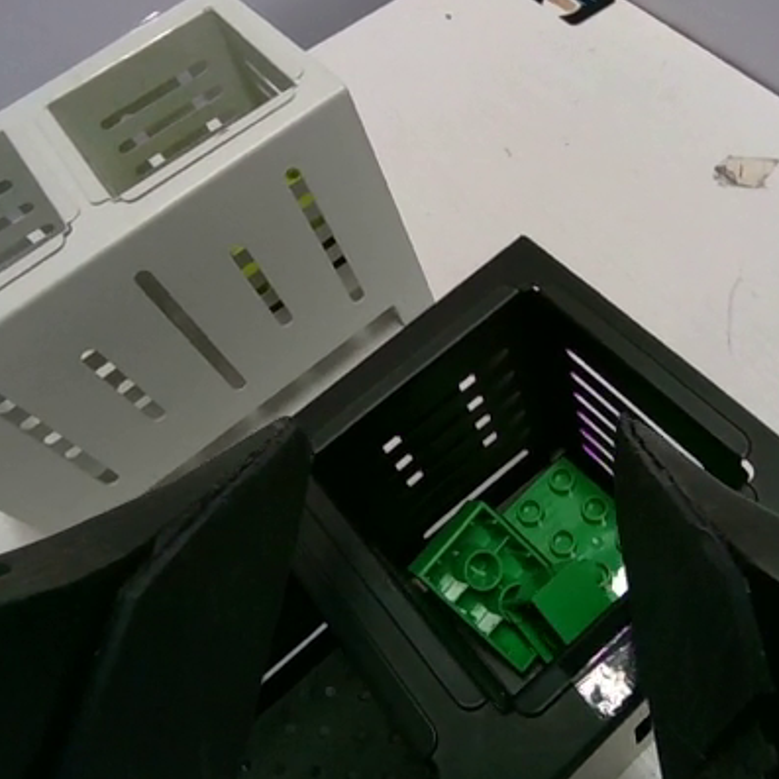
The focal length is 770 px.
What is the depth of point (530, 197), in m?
0.400
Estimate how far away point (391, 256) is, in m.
0.333
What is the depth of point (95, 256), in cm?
24.5
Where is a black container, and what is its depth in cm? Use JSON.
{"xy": [519, 371], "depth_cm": 23.0}
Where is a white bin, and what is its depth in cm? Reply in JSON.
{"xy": [104, 273], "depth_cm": 25.0}
